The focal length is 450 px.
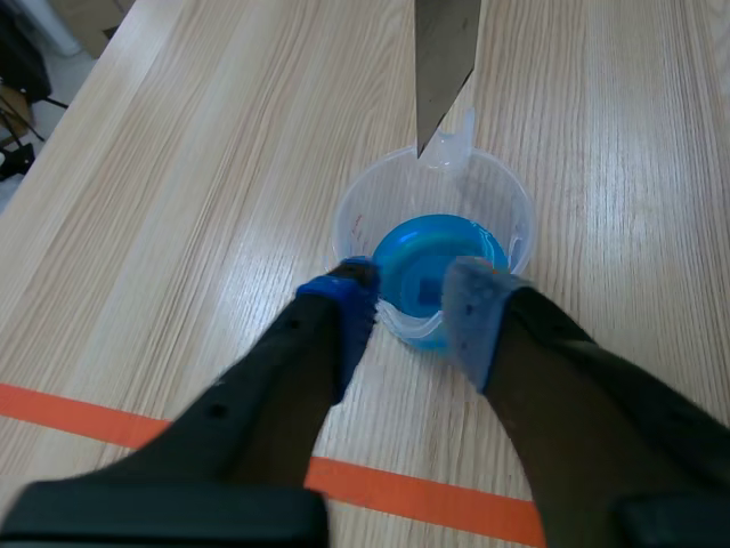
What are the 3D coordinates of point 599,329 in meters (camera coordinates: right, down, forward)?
(0.129, 0.027, 0.251)

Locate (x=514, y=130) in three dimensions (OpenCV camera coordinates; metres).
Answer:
(0.106, -0.110, 0.324)

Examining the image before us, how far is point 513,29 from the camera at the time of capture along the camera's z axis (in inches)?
14.61

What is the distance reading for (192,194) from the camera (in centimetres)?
35.5

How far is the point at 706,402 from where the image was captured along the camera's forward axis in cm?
22.4

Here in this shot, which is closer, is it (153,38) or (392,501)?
(392,501)

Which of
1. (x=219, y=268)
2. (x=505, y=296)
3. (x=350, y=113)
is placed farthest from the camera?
(x=350, y=113)

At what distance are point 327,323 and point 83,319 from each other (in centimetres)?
29.0

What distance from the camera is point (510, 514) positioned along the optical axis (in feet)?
0.718

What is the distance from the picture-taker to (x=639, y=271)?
0.856 ft

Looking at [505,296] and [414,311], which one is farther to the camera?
[414,311]

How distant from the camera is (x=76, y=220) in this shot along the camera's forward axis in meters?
0.367

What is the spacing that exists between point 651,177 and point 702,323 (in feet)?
0.330

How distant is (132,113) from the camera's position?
16.39 inches

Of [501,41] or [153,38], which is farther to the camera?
[153,38]

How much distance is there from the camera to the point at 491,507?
222mm

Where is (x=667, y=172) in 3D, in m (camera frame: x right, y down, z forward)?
(0.192, -0.070, 0.285)

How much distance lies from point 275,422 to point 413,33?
0.399m

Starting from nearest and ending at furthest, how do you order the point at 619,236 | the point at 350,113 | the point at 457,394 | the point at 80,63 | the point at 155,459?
the point at 155,459
the point at 457,394
the point at 619,236
the point at 350,113
the point at 80,63

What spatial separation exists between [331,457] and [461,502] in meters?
0.072

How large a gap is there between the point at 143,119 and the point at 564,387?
0.439 m

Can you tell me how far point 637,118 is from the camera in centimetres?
30.9

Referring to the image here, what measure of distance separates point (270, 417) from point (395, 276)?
0.589 ft
